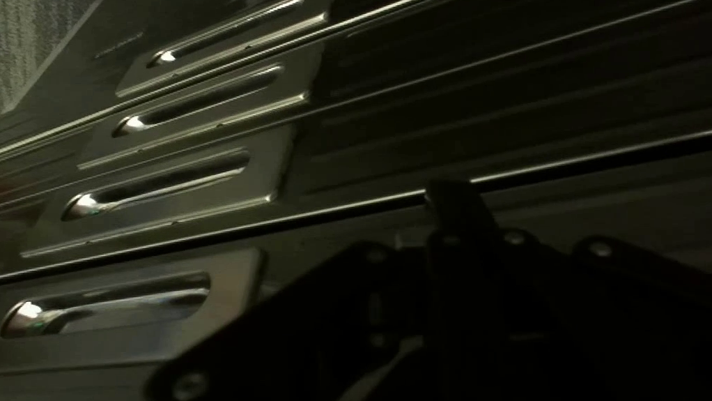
Roughly how far is pixel 607,182 from pixel 415,137 in the actual scene? Use m. Round it. Estimated: 0.09 m.
Is the distance from the camera to pixel 248,1 smaller than the distance from the camera to pixel 196,102? No.
Of pixel 501,118 and pixel 223,248, which has the smaller depth? Pixel 501,118, it seems.
Nearer to camera: pixel 415,137, or pixel 607,182? Pixel 607,182.
